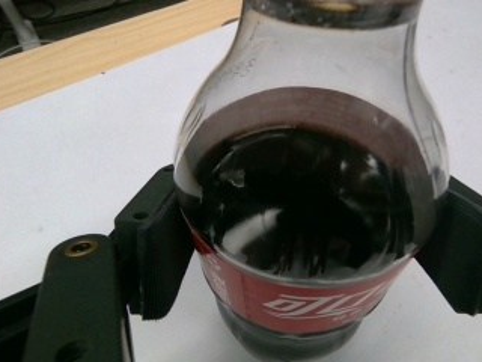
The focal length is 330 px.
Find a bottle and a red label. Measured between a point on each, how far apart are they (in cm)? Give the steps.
Bottle: at (312, 175), depth ≈ 6.7 cm
Red label: at (289, 308), depth ≈ 7.8 cm
Offset across the image ≈ 3.2 cm
Depth offset = 7.8 - 6.7 = 1.1 cm
Total distance = √(offset across the image² + depth offset²) = √(3.2² + 1.1²) = 3.4 cm
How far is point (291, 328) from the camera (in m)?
0.09
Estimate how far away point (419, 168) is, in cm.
7.3
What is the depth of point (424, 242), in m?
0.08
